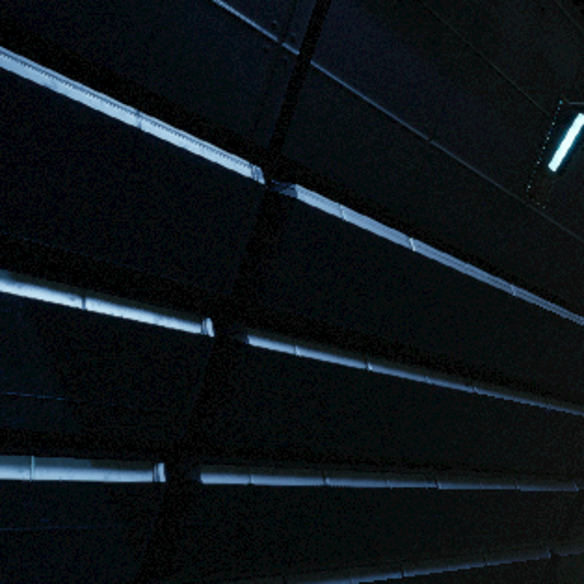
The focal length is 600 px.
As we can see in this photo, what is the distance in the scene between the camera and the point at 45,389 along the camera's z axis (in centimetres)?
298

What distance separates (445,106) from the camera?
15.0 ft

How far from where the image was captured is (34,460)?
310cm

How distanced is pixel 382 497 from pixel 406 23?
364 centimetres

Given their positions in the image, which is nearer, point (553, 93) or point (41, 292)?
point (41, 292)

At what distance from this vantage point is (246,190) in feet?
11.3

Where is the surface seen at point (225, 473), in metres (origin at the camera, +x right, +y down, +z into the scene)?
(-0.45, 1.23, 3.92)

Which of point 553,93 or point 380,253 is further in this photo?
point 553,93

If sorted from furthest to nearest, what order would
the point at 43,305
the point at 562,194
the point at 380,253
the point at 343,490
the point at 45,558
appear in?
the point at 562,194
the point at 343,490
the point at 380,253
the point at 45,558
the point at 43,305

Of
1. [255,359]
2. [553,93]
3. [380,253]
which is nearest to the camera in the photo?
[255,359]

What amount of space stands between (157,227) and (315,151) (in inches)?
51.0

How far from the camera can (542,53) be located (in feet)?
16.8

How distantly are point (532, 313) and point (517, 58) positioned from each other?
224 cm

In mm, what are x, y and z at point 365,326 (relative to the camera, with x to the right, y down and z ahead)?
(526, 260, 4316)

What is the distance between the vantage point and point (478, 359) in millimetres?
5321

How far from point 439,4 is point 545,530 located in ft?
19.8

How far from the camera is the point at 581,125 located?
214 inches

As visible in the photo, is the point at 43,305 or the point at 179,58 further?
the point at 179,58

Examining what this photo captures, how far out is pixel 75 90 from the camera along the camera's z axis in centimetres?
279

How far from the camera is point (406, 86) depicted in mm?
4280

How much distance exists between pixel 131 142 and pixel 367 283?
6.39 feet

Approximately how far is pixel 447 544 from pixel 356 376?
2.59 metres

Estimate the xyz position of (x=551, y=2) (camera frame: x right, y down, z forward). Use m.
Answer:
(2.08, -2.31, 5.02)
